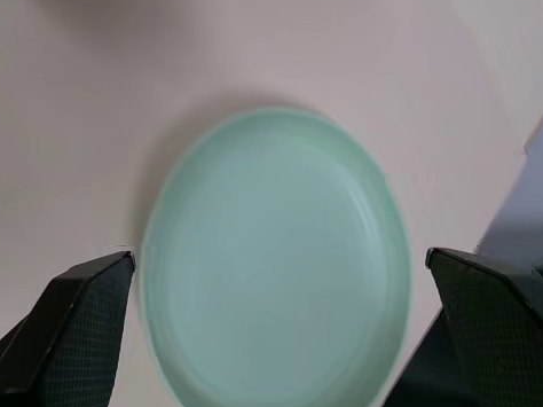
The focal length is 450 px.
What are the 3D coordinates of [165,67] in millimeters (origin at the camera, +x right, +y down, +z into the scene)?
(-56, -71, 237)

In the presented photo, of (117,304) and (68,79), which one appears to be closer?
(117,304)

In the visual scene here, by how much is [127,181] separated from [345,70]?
0.584ft

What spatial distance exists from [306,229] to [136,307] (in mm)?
118

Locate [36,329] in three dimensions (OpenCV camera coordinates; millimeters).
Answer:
(-35, 19, 64)

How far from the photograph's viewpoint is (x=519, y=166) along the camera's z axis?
18.73 inches

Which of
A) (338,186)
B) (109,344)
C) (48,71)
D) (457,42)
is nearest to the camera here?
(109,344)

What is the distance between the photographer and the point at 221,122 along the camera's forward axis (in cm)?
25.3

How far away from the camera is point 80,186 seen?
204 mm

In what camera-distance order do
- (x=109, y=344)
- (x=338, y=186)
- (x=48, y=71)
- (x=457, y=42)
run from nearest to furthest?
1. (x=109, y=344)
2. (x=48, y=71)
3. (x=338, y=186)
4. (x=457, y=42)

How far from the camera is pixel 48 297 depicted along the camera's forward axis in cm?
7.2

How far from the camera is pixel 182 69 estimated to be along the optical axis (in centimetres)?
24.3

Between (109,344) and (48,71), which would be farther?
(48,71)

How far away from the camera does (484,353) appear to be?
3.39 inches

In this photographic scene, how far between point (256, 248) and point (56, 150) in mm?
120

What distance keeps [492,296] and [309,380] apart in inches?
8.56

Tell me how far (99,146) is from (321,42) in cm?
17.0

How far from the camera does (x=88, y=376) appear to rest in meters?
0.073

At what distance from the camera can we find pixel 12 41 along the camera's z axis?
0.192m

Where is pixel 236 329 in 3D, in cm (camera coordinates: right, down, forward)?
(-1.9, 7.0, 24.8)

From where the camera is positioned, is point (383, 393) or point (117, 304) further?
point (383, 393)

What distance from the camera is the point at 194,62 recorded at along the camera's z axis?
9.78 inches

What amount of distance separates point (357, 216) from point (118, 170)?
0.537 ft
